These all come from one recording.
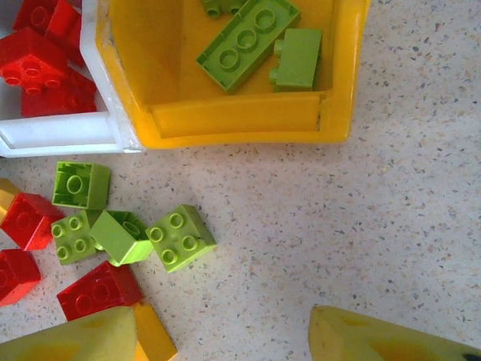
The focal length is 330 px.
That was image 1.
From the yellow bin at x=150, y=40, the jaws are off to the right as seen in the photo.
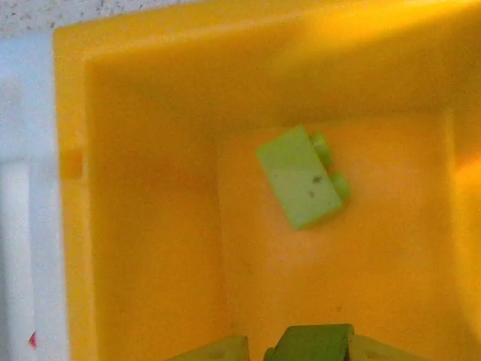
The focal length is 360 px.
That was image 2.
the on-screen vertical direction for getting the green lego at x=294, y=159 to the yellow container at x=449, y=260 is down
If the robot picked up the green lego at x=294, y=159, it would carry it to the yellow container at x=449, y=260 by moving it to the right in the frame.
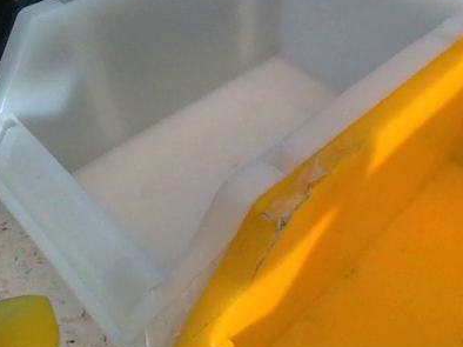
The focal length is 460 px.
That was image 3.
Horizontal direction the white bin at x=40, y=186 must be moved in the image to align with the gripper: right.
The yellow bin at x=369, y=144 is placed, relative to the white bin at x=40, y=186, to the right in this shot.
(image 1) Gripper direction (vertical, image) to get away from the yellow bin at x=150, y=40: down.
